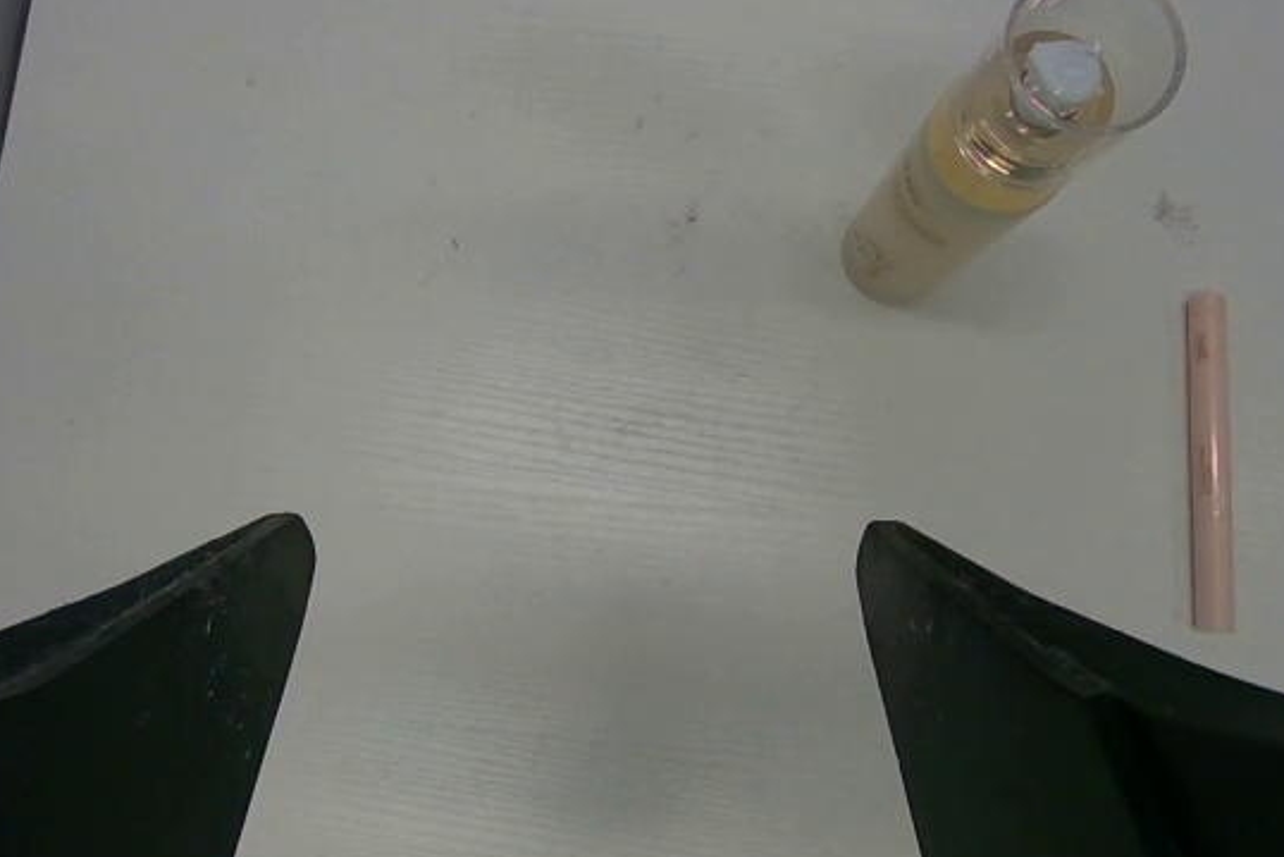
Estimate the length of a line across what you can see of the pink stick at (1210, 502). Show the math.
Real span ~ 13.0 cm
Opposite edges: (1206, 292), (1214, 631)
Apparent span = sqrt((1214 - 1206)**2 + (631 - 292)**2) = 339 px
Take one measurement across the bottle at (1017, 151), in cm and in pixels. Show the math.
Real span ~ 3.8 cm
Opposite edges: (961, 79), (1051, 194)
Apparent span = sqrt((1051 - 961)**2 + (194 - 79)**2) = 146 px
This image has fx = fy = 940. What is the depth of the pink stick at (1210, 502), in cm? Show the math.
Depth = focal length * real span / apparent span = 940 * 13.0 / 339 = 36.0 cm
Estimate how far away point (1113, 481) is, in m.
0.358
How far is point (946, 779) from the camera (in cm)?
11.1
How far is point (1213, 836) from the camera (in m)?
0.062
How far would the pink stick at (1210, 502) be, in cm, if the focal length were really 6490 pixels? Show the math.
Depth = focal length * real span / apparent span = 6490 * 13.0 / 339 = 248.9 cm
